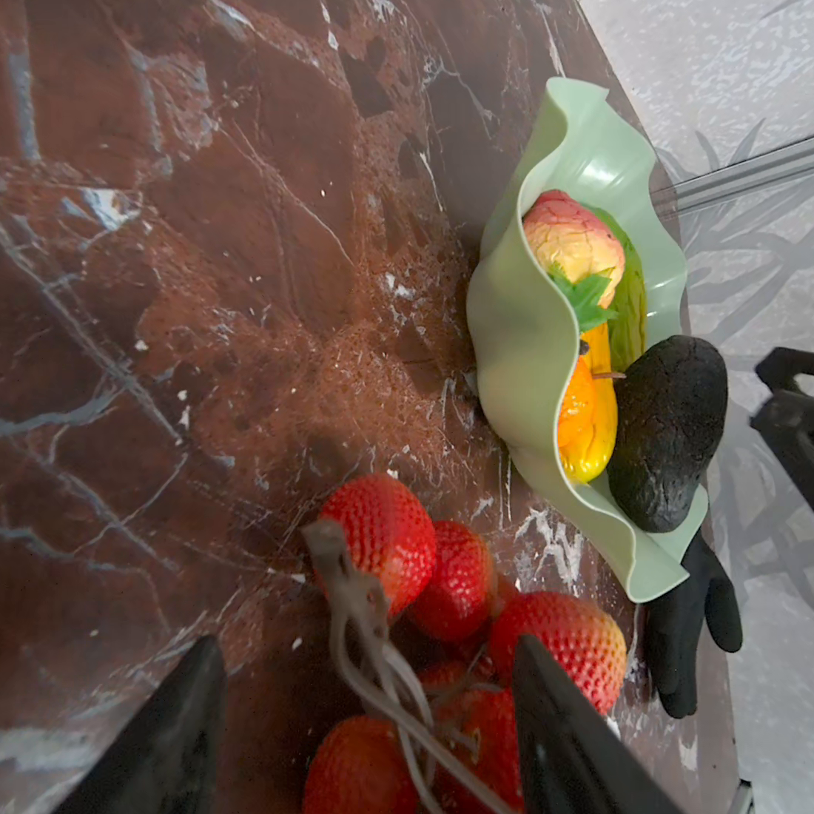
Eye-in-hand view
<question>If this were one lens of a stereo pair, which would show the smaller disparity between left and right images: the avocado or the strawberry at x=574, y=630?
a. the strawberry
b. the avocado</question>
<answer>b. the avocado</answer>
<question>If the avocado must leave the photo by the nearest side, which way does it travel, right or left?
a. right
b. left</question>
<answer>a. right</answer>
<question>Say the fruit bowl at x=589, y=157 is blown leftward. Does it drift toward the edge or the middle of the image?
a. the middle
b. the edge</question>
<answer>a. the middle</answer>
